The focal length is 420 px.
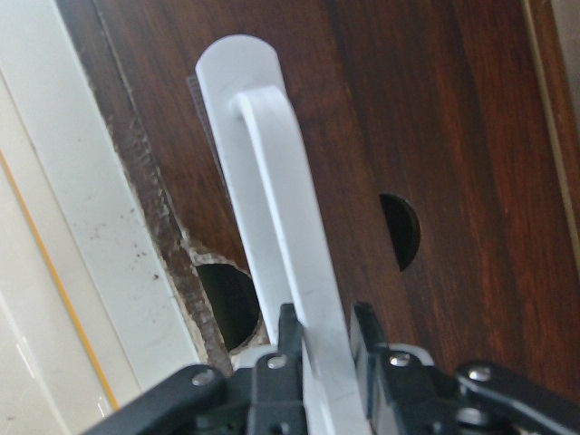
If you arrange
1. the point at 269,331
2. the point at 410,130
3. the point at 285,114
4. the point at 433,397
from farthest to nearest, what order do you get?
the point at 410,130 > the point at 269,331 > the point at 285,114 > the point at 433,397

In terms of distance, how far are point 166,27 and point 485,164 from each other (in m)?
0.151

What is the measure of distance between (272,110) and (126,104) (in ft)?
0.208

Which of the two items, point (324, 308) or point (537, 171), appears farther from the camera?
point (537, 171)

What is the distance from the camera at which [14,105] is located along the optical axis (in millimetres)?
157

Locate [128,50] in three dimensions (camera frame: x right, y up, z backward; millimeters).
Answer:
(-63, 62, -158)

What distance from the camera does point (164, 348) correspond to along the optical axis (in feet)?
0.590

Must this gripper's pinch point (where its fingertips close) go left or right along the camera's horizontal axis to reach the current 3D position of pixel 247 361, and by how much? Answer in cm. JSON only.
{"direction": "left", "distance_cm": 2.6}

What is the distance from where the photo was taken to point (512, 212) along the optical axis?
206mm

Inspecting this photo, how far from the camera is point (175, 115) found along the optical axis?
0.165 m

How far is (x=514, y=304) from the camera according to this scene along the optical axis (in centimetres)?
21.2

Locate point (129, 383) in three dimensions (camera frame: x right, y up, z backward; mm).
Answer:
(-71, -71, -179)

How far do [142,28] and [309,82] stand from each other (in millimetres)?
67

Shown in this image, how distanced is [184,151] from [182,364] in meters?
0.091

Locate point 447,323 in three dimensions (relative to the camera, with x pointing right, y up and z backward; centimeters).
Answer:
(7.2, -5.2, -20.5)

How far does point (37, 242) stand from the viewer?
0.539ft

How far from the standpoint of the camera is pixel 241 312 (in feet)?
0.591

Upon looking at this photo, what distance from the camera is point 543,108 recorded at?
0.203 m

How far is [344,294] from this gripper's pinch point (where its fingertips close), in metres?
0.033

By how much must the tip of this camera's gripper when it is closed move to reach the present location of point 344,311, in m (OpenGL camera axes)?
(0.010, -0.004, -0.032)

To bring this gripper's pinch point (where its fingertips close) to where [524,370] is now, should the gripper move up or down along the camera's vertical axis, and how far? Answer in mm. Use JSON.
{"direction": "down", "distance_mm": 41}

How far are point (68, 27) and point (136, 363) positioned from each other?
0.134 metres

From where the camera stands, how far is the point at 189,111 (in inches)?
6.52

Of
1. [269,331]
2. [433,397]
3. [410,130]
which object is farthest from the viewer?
[410,130]

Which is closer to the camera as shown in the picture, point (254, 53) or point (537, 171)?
point (254, 53)

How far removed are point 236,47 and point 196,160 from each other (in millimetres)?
47

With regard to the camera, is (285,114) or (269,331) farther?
(269,331)
